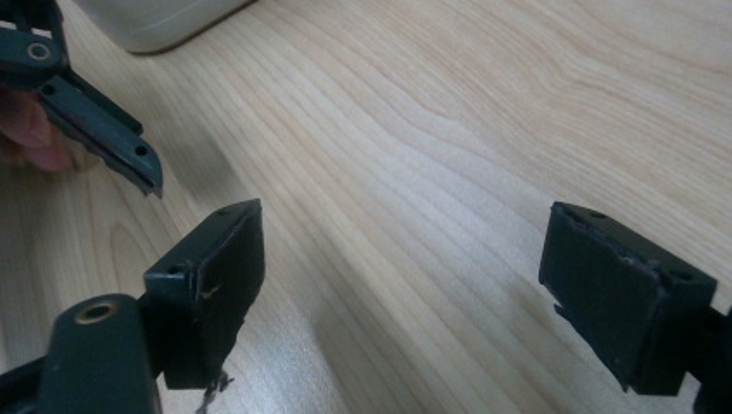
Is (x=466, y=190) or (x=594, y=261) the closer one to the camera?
(x=594, y=261)

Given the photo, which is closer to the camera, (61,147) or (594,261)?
(594,261)

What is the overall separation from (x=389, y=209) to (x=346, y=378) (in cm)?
5.6

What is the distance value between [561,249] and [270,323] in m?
0.087

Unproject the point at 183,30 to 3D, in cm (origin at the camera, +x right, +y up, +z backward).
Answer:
(-9.5, 9.3, -19.6)

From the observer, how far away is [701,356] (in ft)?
0.205

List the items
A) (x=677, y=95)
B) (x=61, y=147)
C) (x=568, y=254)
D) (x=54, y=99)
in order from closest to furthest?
(x=568, y=254)
(x=54, y=99)
(x=677, y=95)
(x=61, y=147)

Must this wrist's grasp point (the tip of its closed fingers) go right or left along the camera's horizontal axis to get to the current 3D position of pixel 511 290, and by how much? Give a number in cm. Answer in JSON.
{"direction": "right", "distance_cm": 3.5}

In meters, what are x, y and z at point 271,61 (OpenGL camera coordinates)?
(-0.046, 0.071, -0.184)

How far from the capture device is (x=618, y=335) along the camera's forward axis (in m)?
0.070

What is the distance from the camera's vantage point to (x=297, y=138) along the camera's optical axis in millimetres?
156

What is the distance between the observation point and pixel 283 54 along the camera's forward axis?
18.5cm

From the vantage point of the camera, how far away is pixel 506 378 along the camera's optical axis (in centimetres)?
10.1

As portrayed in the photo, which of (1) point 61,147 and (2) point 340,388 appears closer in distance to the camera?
(2) point 340,388

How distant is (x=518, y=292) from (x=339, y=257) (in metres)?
0.057

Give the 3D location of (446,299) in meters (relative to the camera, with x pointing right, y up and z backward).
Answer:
(0.025, -0.028, -0.114)

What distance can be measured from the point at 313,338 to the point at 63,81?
0.105m

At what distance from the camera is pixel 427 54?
16.9cm

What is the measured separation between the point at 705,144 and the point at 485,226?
80 millimetres

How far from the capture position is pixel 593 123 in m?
0.137

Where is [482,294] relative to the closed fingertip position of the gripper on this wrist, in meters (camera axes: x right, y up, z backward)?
(0.027, -0.020, -0.001)

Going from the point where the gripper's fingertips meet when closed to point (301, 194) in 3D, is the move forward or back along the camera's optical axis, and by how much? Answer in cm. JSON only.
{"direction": "forward", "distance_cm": 3.0}

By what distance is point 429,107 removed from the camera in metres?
0.153

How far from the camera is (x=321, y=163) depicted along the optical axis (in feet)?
0.486

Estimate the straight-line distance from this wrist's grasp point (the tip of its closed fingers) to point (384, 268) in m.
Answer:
0.017

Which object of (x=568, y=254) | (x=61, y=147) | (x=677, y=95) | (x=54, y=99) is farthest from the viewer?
(x=61, y=147)

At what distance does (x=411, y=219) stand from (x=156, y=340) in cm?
8.5
